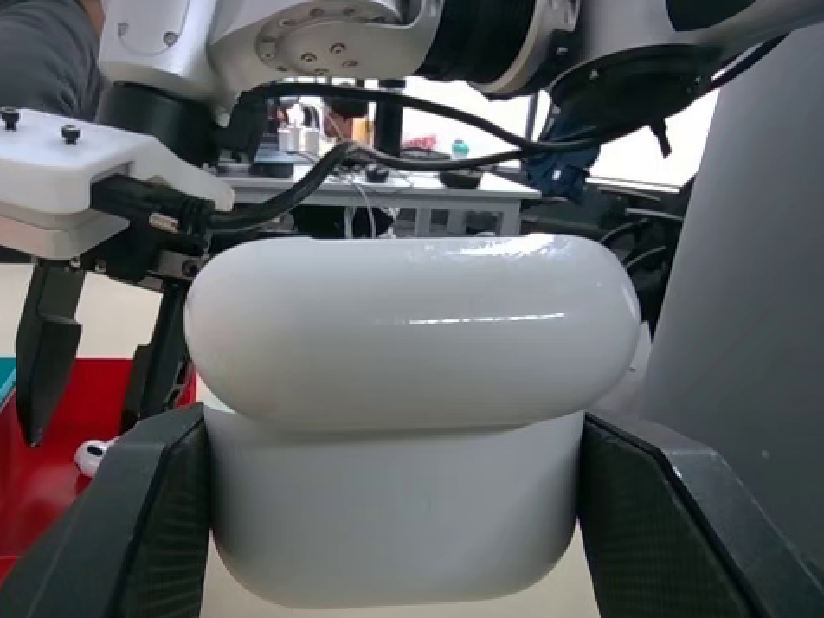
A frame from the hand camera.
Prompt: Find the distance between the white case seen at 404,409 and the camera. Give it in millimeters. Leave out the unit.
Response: 79

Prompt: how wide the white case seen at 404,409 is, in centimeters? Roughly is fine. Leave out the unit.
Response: 5

